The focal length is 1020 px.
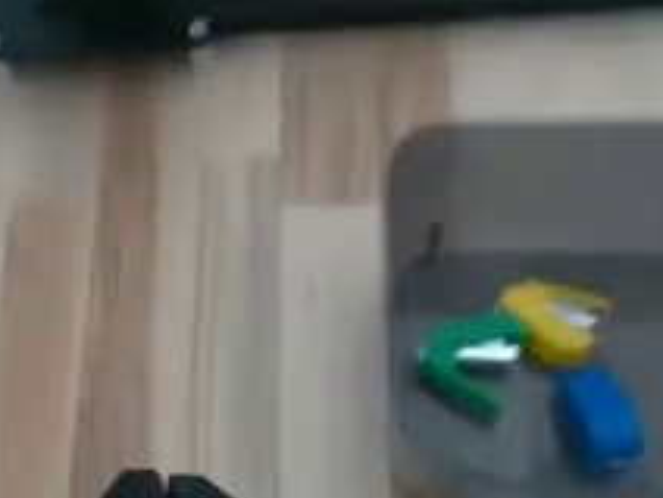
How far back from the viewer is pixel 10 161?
1.639 feet

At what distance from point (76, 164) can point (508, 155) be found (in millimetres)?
204

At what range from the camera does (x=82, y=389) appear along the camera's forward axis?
0.435 metres

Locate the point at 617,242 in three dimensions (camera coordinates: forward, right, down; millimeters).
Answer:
(472, 115, -1)

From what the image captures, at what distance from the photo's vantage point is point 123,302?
459mm

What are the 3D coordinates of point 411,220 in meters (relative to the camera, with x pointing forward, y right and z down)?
(0.455, 0.031, -0.011)

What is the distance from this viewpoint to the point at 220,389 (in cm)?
43.8

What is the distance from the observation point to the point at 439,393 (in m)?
0.433

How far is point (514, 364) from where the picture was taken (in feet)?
1.455

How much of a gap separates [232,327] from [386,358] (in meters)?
0.067

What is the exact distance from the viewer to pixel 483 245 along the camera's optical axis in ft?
1.546

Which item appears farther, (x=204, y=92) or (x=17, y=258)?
(x=204, y=92)

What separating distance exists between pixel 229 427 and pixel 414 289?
101 millimetres

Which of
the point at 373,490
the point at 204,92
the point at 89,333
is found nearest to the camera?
the point at 373,490

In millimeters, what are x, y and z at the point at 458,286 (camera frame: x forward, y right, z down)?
(464, 51, 17)

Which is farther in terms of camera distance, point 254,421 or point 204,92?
point 204,92

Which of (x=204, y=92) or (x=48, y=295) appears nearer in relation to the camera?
(x=48, y=295)

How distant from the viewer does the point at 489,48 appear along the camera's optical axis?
538 mm

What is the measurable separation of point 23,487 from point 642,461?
9.66 inches

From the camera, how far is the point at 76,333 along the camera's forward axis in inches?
17.72

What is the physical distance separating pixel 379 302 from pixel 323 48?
147mm

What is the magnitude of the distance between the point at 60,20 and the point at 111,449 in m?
0.228

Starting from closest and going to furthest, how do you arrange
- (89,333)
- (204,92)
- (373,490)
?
(373,490), (89,333), (204,92)
